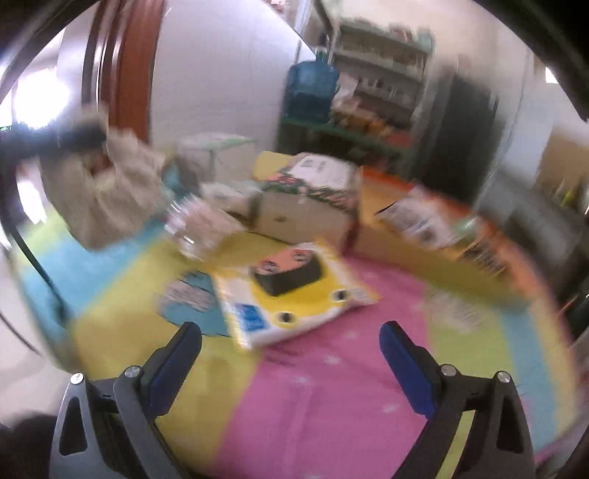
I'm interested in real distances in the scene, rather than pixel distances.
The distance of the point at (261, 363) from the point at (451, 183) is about 98.5 inches.
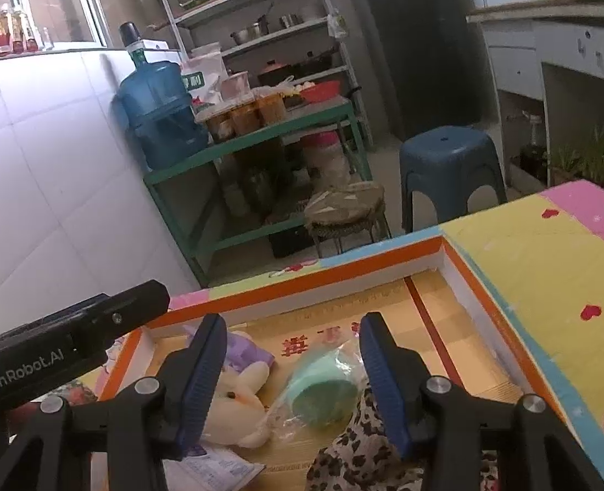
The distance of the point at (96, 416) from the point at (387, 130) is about 103.1 inches.
